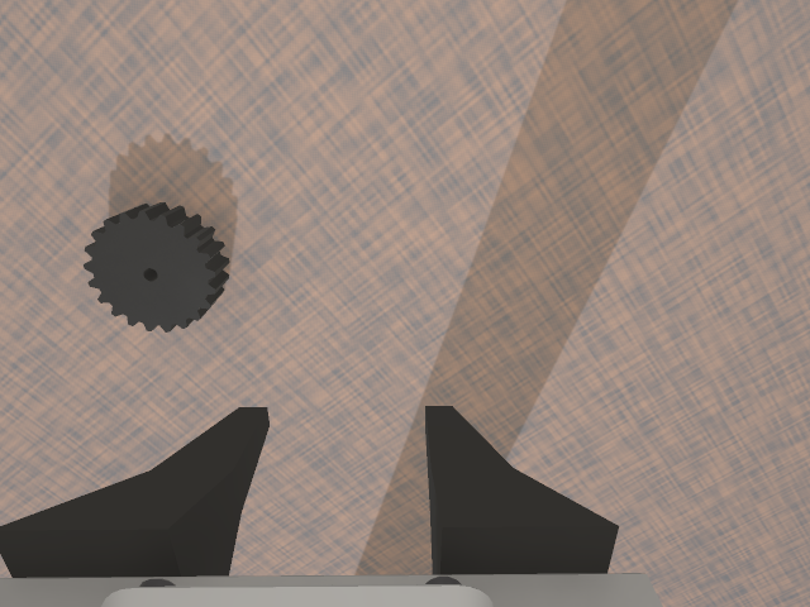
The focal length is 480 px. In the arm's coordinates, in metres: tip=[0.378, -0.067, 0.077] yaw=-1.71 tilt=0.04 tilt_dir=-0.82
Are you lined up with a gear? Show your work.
Gear: at (165, 252)
Spot straight below the gripper: (367, 261)
Gap right in the image ≈ -0.077 m
Gap up in the image ≈ 0.009 m
Image right, in the arm's axes = (cos(yaw), sin(yaw)) = (cos(-1.71), sin(-1.71)) = (-0.139, -0.990)
Image up, in the arm's axes = (-sin(yaw), cos(yaw)) = (0.990, -0.139)
Move = gap right * image right + gap up * image up = -0.077 * (-0.139, -0.990) + 0.009 * (0.990, -0.139) = (0.020, 0.075) m
New position = tip + move = (0.378, -0.067) + (0.020, 0.075) = (0.398, 0.008) m
Distance to move = sqrt(0.020^2 + 0.075^2) = 0.078 m
Lined up (within 0.02 m)? 0.078 >= 0.02, so no
